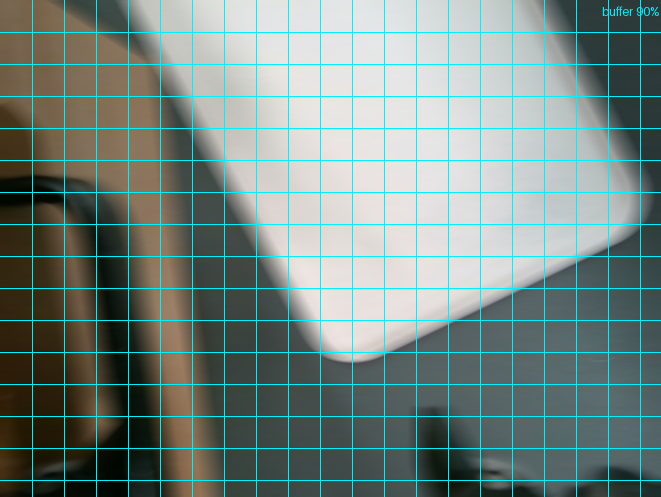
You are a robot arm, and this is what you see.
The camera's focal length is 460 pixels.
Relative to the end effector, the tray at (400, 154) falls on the right.
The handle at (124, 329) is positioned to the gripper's left.
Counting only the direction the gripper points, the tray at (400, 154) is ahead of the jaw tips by 0.22 meters.
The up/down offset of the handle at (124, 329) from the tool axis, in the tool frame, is 0.04 meters up.
